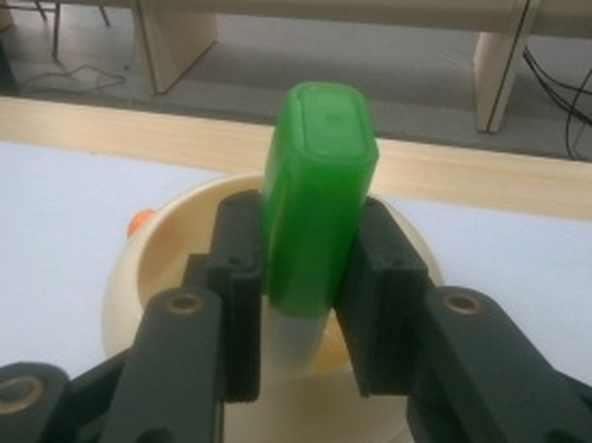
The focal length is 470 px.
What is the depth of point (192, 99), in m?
1.809
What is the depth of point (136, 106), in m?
1.757
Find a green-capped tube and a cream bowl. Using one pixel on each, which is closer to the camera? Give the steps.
Green-capped tube: at (317, 209), depth ≈ 7.9 cm
Cream bowl: at (164, 263), depth ≈ 14.8 cm
Depths: 7.9 < 14.8
Closer to the camera: green-capped tube
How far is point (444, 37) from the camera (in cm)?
226.3
